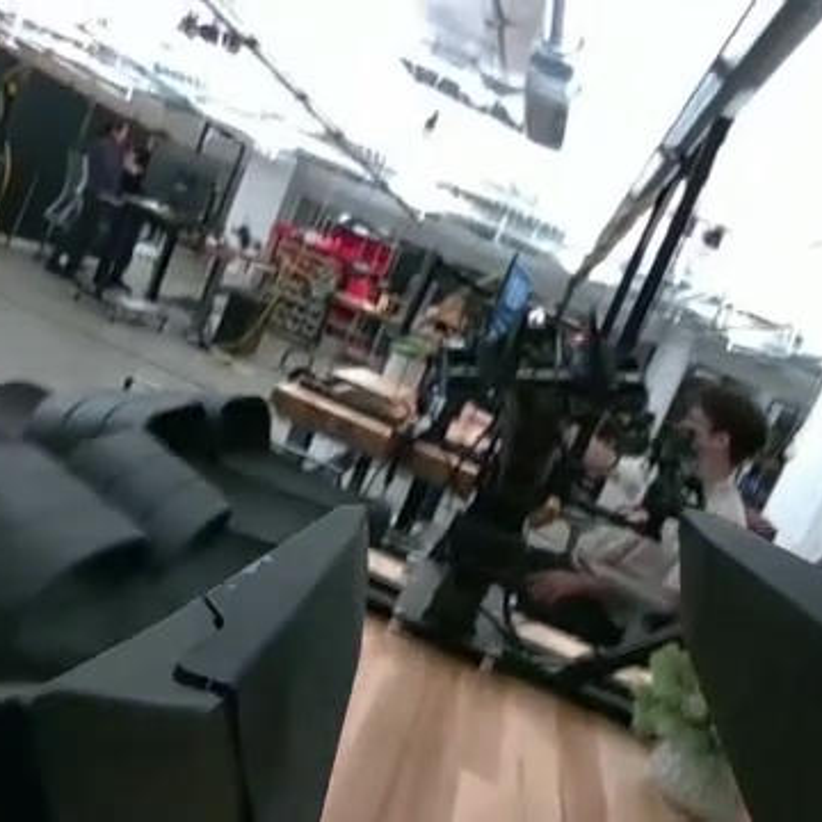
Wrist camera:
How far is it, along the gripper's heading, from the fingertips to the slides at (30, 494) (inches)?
Close to 6.1in.

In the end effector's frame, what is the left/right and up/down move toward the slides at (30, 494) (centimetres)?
Go 17.5cm to the left and 6.7cm down.

